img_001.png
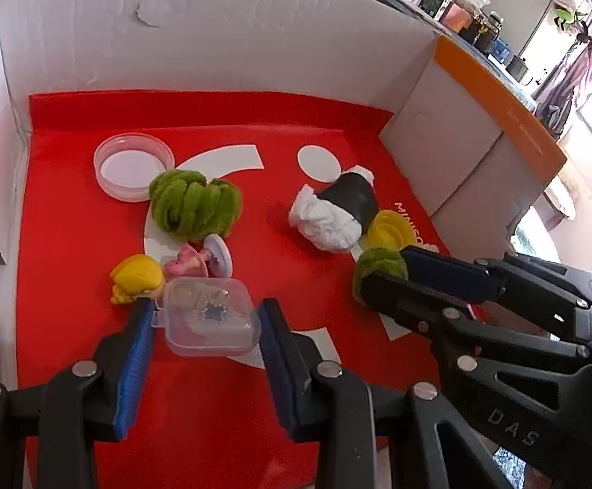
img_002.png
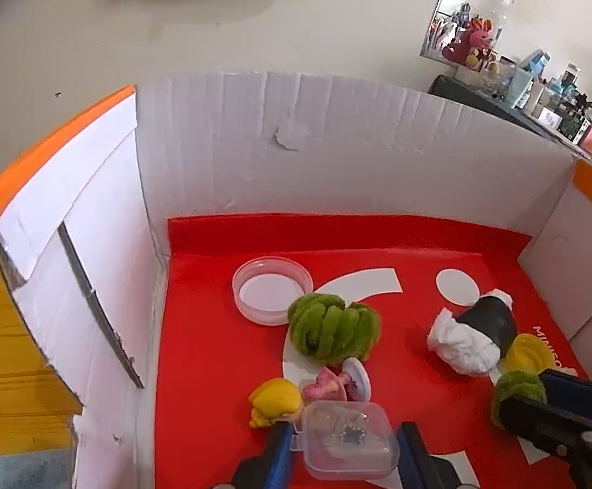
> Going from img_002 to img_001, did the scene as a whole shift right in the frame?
no
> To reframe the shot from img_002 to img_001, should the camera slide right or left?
right
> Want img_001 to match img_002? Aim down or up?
up
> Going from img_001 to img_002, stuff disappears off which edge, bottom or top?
bottom
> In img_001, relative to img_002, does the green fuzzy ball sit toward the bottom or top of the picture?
top
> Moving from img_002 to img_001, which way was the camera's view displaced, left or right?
right
